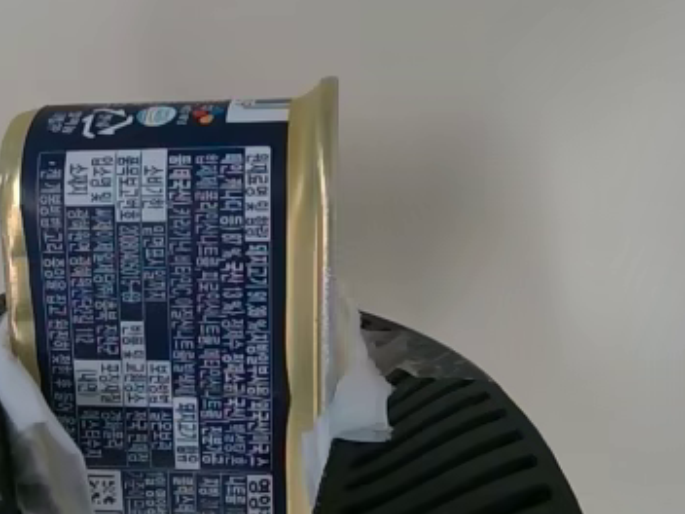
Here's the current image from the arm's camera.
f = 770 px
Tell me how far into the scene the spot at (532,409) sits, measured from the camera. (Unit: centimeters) 21.4 cm.
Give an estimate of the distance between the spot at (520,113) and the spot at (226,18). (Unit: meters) Roughly 0.072 m in a straight line.
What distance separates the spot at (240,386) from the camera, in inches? About 3.9 in from the camera.
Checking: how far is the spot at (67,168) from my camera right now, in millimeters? About 96 mm from the camera.
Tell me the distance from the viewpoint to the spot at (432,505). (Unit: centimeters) Estimated at 8.1 cm.
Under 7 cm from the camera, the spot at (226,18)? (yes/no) No.
